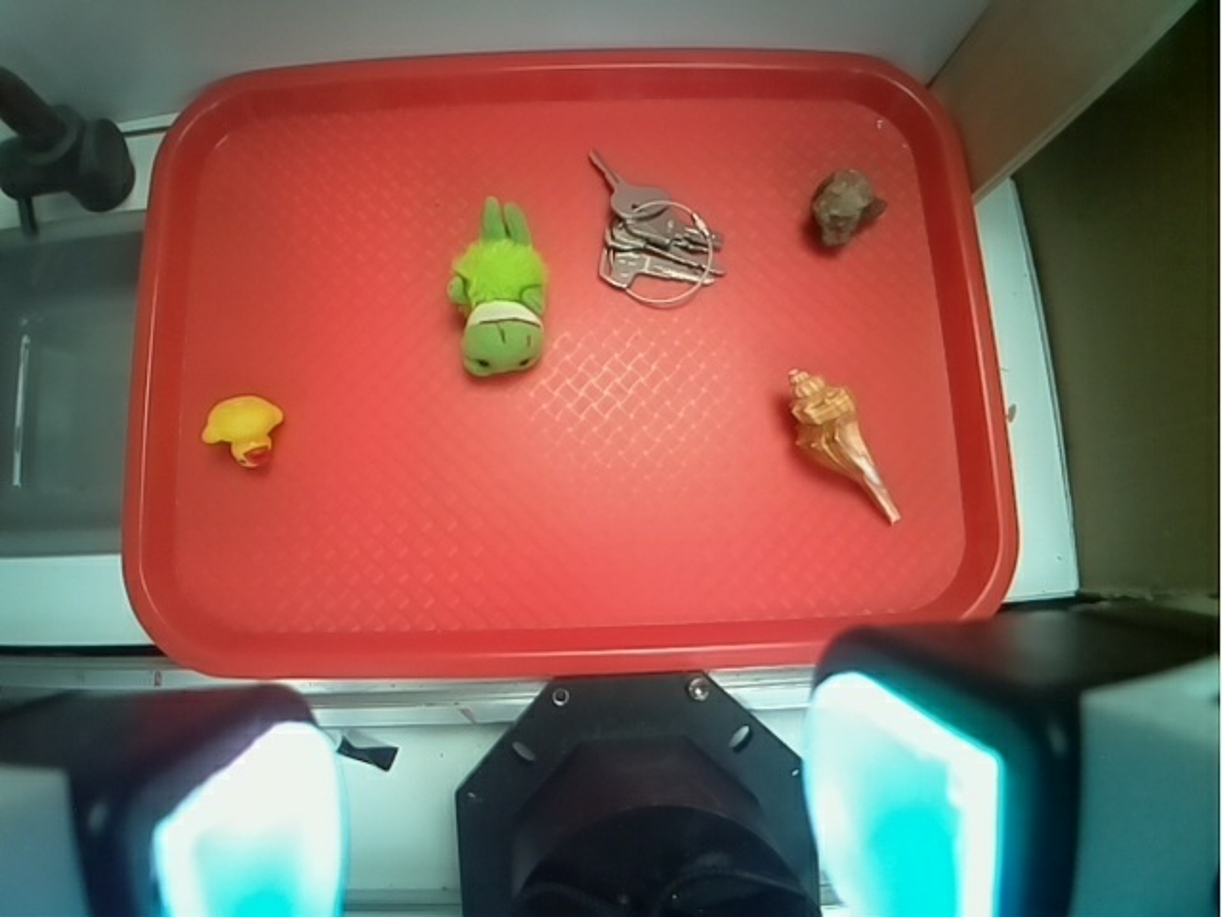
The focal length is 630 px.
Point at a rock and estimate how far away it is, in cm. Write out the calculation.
Pixel: (846, 209)
Opposite edges: (817, 228), (869, 183)
Size in the image = sqrt((869 - 817)**2 + (228 - 183)**2) = 69 px
Actual size ~ 3.5 cm
Distance from the camera = focal length * actual size / size in the image = 630 * 3.5 / 69 = 32.0 cm
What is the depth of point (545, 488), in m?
0.30
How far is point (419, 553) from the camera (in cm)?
29.8
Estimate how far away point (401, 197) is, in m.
0.32
